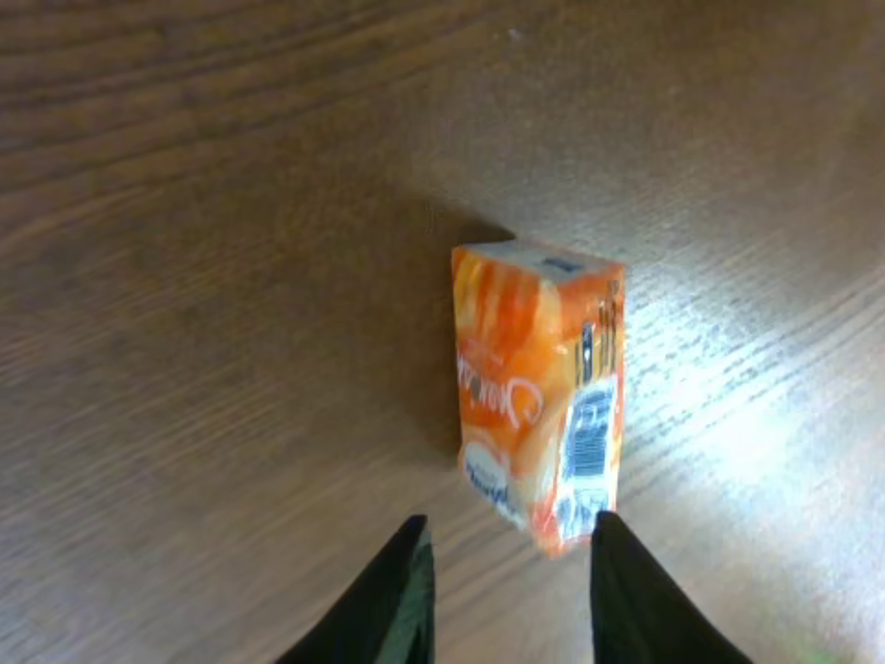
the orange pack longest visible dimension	8 cm
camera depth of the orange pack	14 cm
